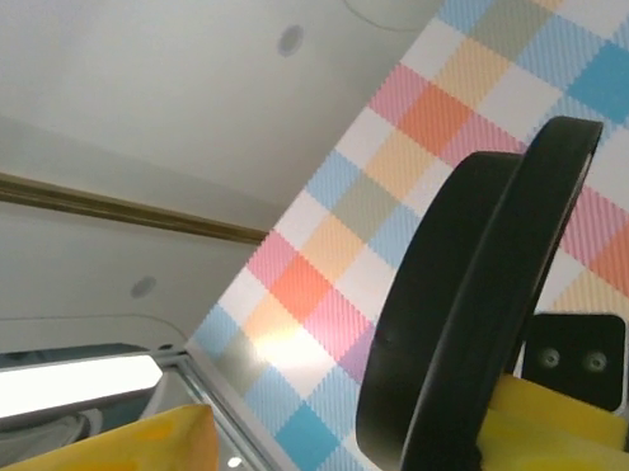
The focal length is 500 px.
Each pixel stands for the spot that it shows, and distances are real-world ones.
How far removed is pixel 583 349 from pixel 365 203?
63.1cm

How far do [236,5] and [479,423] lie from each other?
213.2cm

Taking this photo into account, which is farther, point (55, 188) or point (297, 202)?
point (55, 188)

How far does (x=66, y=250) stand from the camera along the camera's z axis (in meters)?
2.192

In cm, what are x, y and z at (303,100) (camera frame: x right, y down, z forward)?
(-6.0, -72.1, 268.2)

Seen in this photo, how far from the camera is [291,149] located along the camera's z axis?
2926 mm

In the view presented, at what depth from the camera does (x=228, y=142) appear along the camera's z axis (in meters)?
2.487

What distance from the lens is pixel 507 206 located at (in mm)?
83

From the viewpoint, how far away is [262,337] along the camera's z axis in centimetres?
88.3

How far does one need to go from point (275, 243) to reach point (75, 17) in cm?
117.5

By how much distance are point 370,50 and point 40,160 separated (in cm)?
183.6

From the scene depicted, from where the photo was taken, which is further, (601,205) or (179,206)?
(179,206)

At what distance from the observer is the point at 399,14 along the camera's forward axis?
2820 millimetres

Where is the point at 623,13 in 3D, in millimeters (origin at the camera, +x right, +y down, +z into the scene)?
(425, -306, 680)

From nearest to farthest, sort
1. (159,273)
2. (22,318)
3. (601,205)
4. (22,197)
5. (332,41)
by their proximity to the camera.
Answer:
(601,205) → (22,197) → (22,318) → (332,41) → (159,273)

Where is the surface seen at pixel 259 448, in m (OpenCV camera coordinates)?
(-0.094, 0.367, 0.852)

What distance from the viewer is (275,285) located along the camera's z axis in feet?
2.894

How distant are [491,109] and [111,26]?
1401mm

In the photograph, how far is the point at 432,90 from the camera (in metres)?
0.794

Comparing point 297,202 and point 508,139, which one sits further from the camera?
point 297,202

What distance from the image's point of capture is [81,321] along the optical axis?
8.561 feet

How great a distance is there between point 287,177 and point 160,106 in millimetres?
1175

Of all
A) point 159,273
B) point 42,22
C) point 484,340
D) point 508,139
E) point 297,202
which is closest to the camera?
point 484,340
